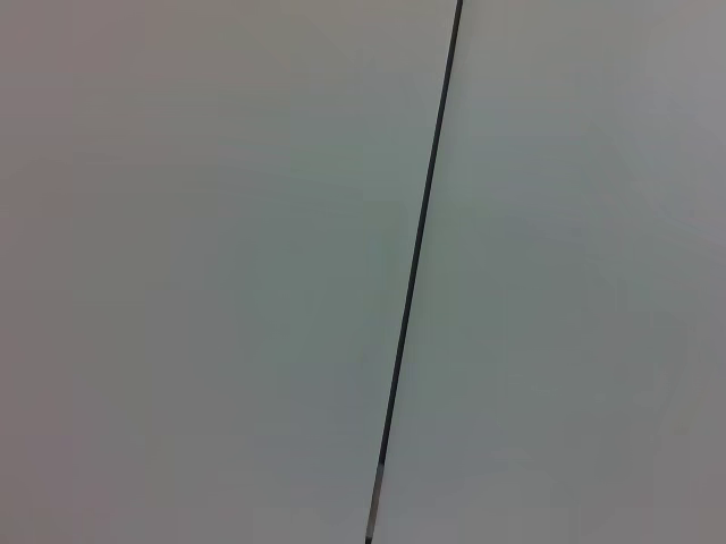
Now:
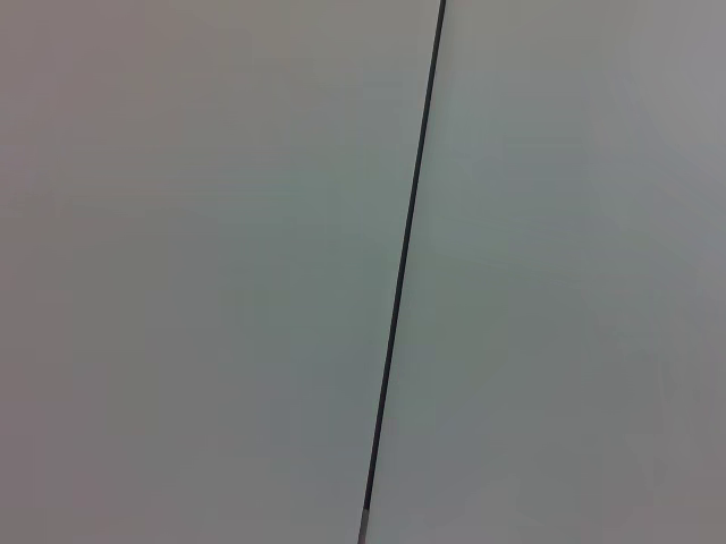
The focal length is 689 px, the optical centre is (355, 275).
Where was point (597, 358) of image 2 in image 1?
[629, 306]
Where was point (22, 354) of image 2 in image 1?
[26, 289]
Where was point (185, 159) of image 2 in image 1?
[196, 87]
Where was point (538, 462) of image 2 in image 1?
[563, 412]
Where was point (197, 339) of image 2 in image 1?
[208, 278]
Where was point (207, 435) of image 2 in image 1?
[218, 377]
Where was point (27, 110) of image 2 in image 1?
[30, 33]
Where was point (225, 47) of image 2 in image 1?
out of view
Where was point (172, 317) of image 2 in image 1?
[182, 255]
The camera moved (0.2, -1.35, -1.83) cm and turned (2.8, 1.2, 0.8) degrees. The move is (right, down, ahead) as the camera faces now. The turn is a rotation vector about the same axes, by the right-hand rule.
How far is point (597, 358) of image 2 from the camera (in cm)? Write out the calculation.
Match in image 1: (629, 306)
Lens distortion: small
With the camera's turn undone = (629, 306) rotated by (-2.8, -1.2, -0.8) degrees = (614, 336)
Disparity in y = 336 - 358 = -22 px
Pixels from centre = 336 - 275 = 61 px
Depth = (focal length · move down - pixels from centre · move ahead) / disparity = (689 · (-1.35) - 61 · (-1.83)) / (-22) = (-930.15 - (-111.63)) / (-22) = -818.52 / (-22) = 37.2 cm
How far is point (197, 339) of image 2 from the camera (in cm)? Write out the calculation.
Match in image 1: (208, 278)
Lens distortion: small
With the camera's turn undone = (208, 278) rotated by (-2.8, -1.2, -0.8) degrees = (193, 314)
Disparity in y = 314 - 339 = -25 px
Pixels from centre = 314 - 275 = 39 px
Depth = (focal length · move down - pixels from centre · move ahead) / disparity = (689 · (-1.35) - 39 · (-1.83)) / (-25) = (-930.15 - (-71.37)) / (-25) = -858.78 / (-25) = 34.4 cm
